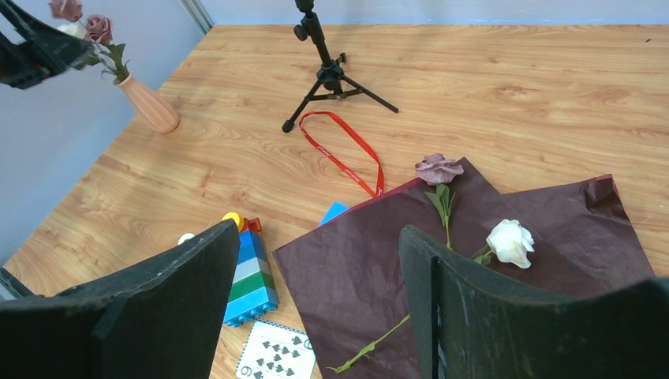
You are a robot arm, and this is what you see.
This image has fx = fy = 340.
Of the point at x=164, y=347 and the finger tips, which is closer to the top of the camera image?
the finger tips
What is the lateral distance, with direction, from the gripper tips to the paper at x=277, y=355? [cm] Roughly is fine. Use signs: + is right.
-6
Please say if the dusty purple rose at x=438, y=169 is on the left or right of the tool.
right
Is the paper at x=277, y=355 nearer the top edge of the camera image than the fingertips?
no
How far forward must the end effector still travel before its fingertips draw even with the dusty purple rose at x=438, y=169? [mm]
193
